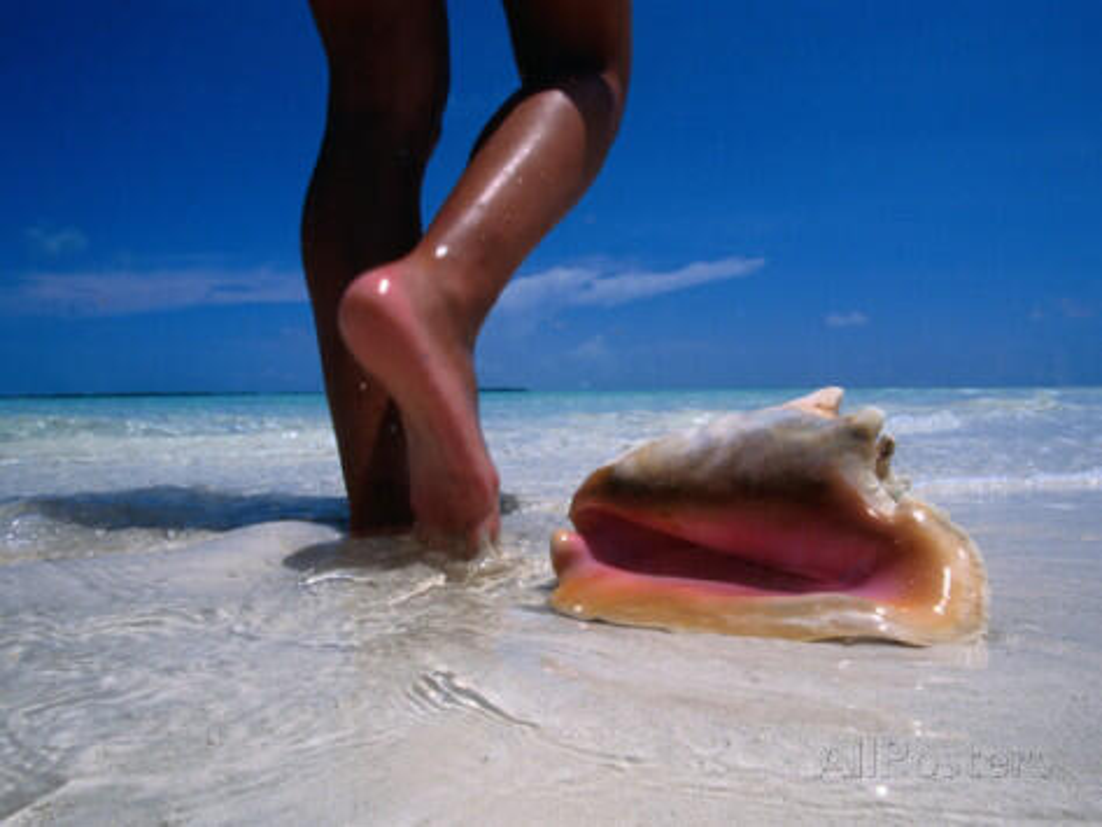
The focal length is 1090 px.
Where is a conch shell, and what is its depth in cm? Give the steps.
Pixel: (770, 534)
Edges: (555, 534), (975, 548)
Span in the image = sqrt((975 - 555)**2 + (548 - 534)**2) = 420 px
True span ~ 21.0 cm
Distance from the camera = focal length * true span / span in the image = 1090 * 21.0 / 420 = 54.5 cm
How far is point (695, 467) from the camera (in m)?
0.575
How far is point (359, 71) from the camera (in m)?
0.756
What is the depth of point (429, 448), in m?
0.616
